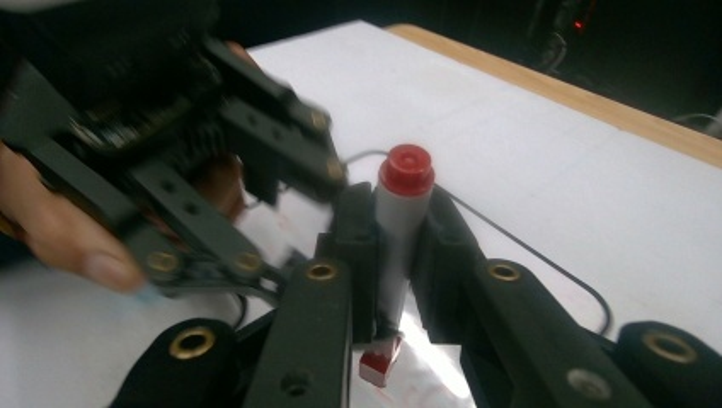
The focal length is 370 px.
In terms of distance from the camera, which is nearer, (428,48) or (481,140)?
(481,140)

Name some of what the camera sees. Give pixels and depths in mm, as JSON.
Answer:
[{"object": "red marker", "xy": [397, 221], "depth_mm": 86}]

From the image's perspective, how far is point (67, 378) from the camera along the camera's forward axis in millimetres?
170

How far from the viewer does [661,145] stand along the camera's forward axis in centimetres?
33.3

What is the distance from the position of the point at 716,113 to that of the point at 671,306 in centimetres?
148.3

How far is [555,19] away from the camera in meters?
1.539

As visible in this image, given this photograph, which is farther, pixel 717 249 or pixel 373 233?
pixel 717 249

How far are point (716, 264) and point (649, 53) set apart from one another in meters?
1.557

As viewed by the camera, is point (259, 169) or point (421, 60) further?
point (421, 60)

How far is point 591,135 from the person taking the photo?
338mm

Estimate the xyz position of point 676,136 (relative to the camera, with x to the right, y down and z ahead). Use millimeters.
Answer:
(312, -66, 363)

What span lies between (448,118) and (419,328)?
222mm

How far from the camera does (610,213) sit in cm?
26.4

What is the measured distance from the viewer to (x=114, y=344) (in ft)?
0.597

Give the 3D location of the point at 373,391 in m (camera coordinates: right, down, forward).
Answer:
(0.006, 0.085, 0.166)

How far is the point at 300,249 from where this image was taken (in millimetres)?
224

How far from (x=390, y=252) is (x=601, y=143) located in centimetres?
32.2

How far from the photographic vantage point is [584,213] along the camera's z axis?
0.861 ft
